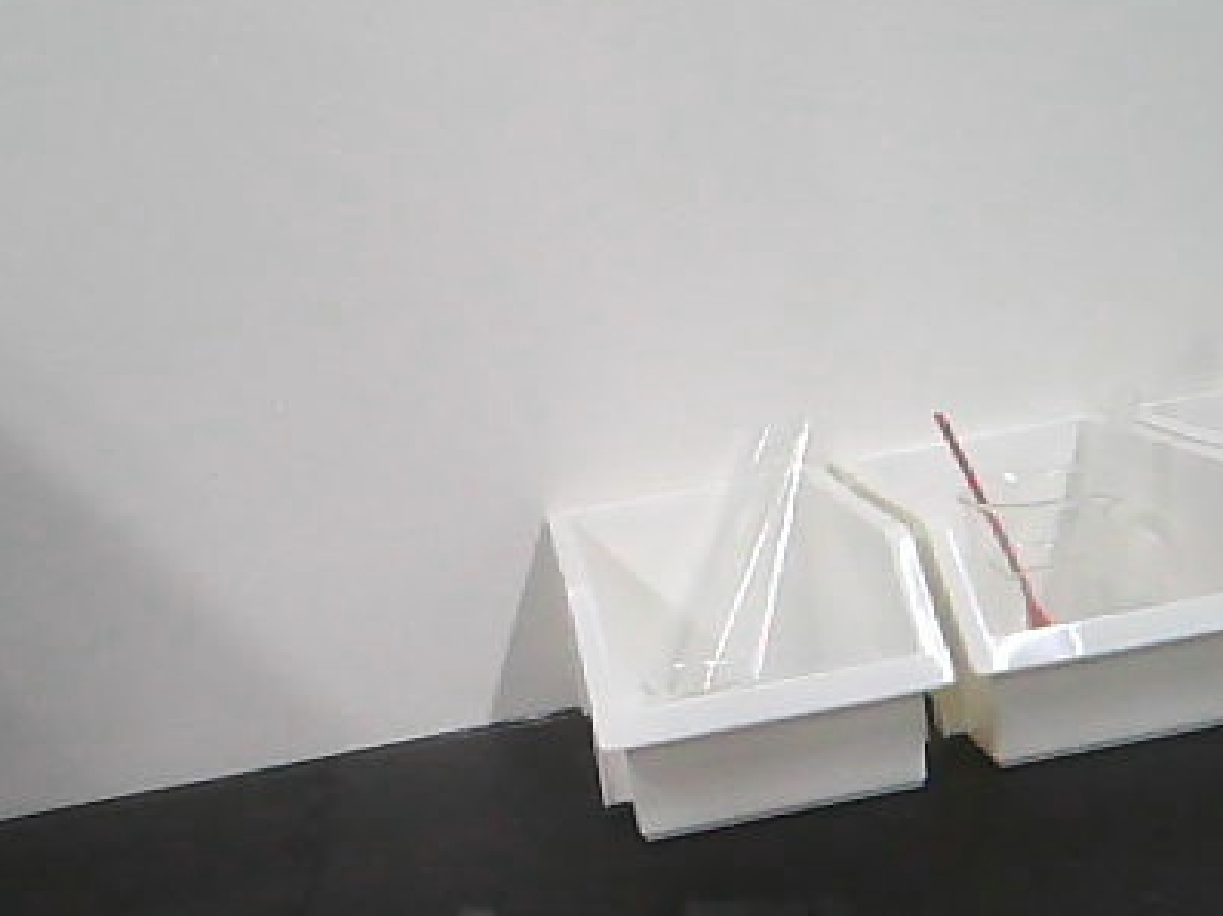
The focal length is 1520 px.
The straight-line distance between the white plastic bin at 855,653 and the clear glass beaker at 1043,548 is 19.1 centimetres.
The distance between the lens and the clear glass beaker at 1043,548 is 85.4 centimetres.
